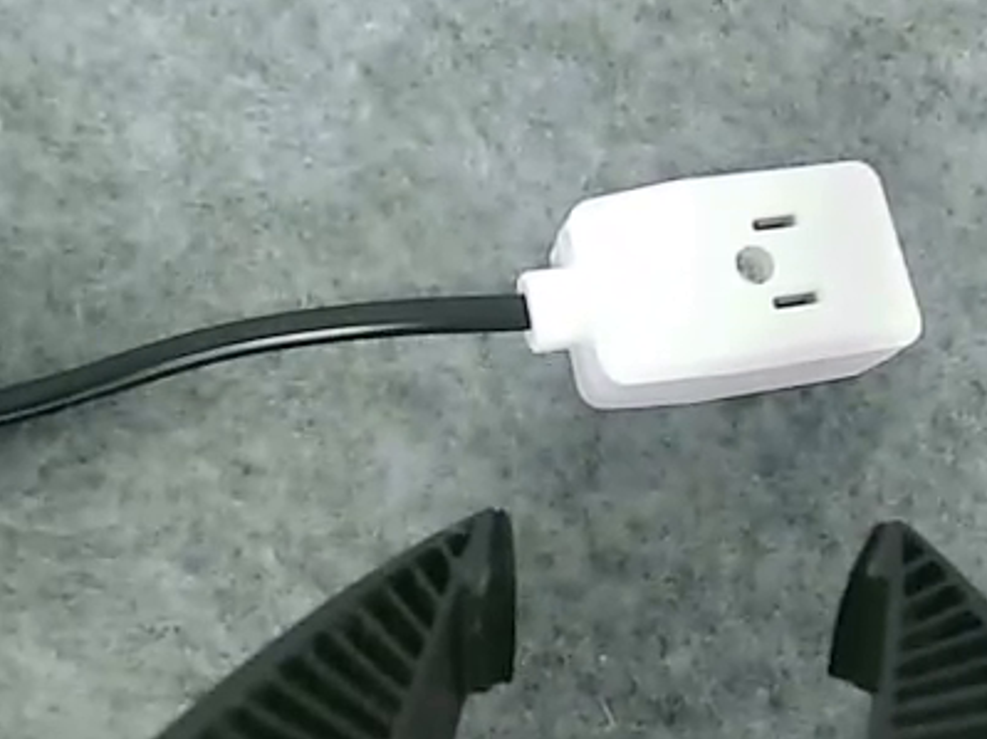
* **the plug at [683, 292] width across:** 3.2 centimetres.
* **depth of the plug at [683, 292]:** 15.7 centimetres.
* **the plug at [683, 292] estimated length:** 5.6 centimetres.
